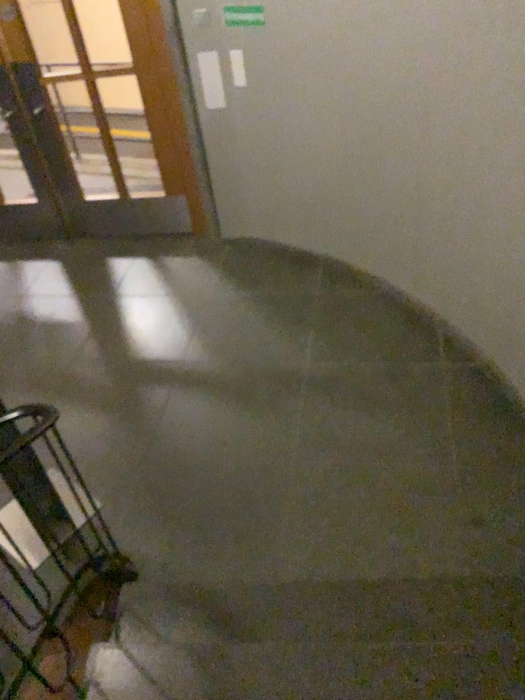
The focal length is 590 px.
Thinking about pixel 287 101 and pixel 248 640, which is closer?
pixel 248 640

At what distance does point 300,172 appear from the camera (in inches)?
146

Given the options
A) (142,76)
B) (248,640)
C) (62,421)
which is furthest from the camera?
(142,76)

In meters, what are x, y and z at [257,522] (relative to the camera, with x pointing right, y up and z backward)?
(-0.02, -0.77, -2.53)

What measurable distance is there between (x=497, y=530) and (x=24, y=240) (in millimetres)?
4065

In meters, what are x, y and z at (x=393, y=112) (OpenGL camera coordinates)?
(0.67, 1.16, -2.96)

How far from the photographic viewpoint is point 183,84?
12.2 ft

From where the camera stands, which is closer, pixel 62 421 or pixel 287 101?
pixel 62 421

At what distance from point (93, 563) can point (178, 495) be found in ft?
1.76

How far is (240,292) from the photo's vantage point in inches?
152

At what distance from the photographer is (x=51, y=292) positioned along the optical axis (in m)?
4.18

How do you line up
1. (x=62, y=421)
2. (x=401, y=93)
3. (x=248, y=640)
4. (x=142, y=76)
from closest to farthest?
(x=248, y=640) → (x=401, y=93) → (x=62, y=421) → (x=142, y=76)

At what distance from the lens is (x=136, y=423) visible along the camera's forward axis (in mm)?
3061

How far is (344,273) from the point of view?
3.86 metres

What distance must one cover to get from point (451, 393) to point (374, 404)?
1.25ft

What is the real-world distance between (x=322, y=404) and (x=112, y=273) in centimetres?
205

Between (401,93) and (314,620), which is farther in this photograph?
(401,93)

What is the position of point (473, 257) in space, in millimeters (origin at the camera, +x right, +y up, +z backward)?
(1021, 412, -2844)

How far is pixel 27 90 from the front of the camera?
4129 mm

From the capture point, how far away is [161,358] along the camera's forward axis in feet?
11.3

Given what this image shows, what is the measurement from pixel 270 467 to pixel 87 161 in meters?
2.85

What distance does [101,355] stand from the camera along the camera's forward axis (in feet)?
11.6

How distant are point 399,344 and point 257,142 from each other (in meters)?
1.61
